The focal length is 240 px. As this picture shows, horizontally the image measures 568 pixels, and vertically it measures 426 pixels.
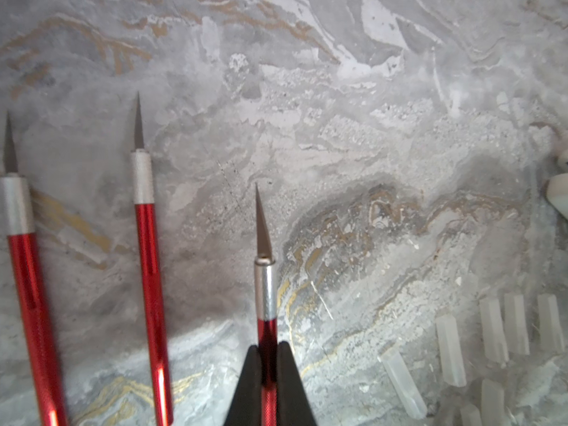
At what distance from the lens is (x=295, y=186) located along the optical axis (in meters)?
0.13

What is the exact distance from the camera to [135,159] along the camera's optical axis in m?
0.09

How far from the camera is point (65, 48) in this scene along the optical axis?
89 mm

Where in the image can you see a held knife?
(264, 291)

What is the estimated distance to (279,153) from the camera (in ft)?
0.40

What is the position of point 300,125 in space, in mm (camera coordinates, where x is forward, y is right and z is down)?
(126, 8, -42)

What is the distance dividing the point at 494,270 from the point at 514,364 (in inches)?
3.13

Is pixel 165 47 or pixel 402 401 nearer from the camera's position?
pixel 165 47

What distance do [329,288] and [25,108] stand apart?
15.5cm

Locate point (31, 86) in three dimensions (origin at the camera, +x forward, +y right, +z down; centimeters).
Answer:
(8.6, -9.7, -4.5)

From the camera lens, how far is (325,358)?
13.7 centimetres

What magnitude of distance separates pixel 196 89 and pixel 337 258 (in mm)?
108

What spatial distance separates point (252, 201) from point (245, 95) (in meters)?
0.05

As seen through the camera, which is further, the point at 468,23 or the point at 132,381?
the point at 468,23

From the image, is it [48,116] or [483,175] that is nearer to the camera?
[48,116]

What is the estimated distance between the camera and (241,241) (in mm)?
117

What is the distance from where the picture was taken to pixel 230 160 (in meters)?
0.11

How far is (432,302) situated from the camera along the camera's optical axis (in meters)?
0.17
